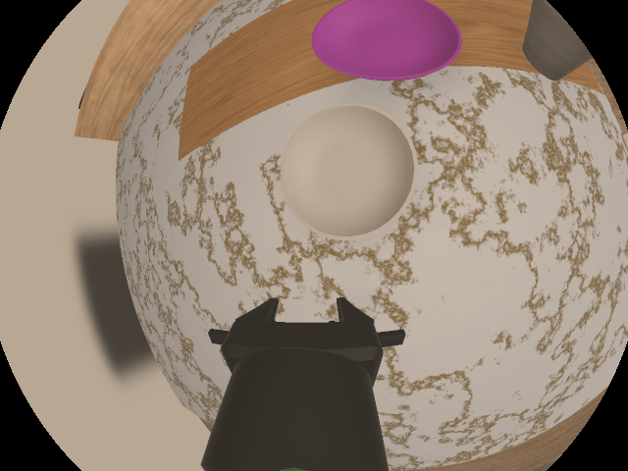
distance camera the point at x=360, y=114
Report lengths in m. 0.14m
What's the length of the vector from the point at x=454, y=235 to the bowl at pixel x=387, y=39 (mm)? 195mm
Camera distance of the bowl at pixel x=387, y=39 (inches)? 5in
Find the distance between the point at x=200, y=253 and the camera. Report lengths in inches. 10in
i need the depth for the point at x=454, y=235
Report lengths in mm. 133mm
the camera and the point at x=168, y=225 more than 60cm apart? no
